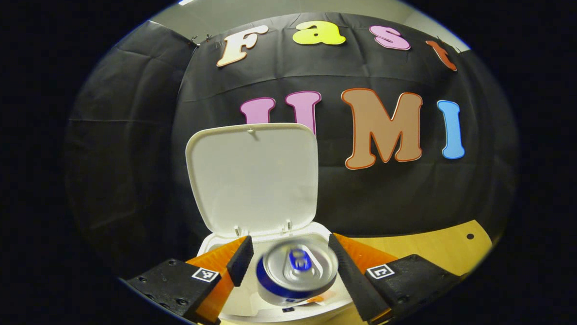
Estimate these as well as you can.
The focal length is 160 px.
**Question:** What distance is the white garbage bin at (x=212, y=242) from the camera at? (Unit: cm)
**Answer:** 19 cm

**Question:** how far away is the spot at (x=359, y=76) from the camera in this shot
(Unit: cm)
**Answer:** 43 cm

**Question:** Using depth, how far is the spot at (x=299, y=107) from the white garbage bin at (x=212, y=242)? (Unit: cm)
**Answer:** 51 cm

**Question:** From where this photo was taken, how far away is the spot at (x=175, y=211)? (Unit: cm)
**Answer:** 58 cm

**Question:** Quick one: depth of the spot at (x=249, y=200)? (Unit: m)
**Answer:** 0.23 m

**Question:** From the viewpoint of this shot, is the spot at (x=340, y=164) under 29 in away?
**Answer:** yes

